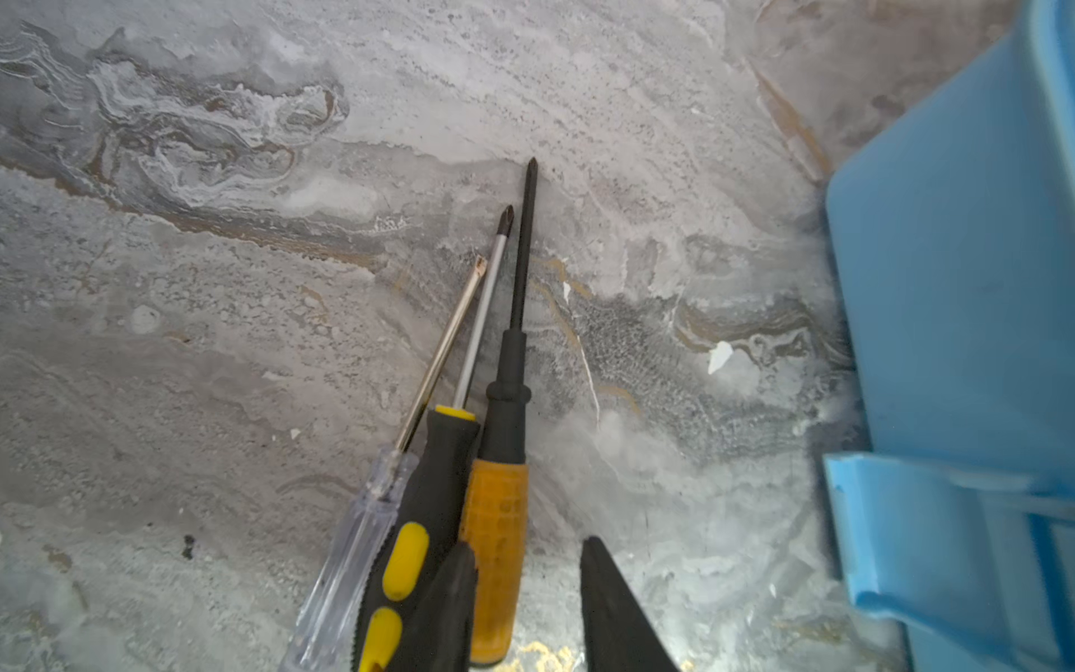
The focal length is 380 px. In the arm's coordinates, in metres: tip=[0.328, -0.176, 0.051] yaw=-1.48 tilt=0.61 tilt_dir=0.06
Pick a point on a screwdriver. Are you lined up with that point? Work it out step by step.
Screwdriver: at (494, 509)
Spot straight below the gripper: (521, 533)
Error right in the image ≈ -0.008 m
Error up in the image ≈ 0.007 m
Image right, in the arm's axes = (cos(yaw), sin(yaw)) = (cos(-1.48), sin(-1.48)) = (0.091, -0.996)
Image up, in the arm's axes = (-sin(yaw), cos(yaw)) = (0.996, 0.091)
Move = error right * image right + error up * image up = -0.008 * (0.091, -0.996) + 0.007 * (0.996, 0.091) = (0.006, 0.009) m
Goal = tip + move = (0.328, -0.176) + (0.006, 0.009) = (0.334, -0.167) m
Distance to move = sqrt(0.006^2 + 0.009^2) = 0.011 m
Lined up (within 0.02 m)? 0.011 < 0.02, so yes
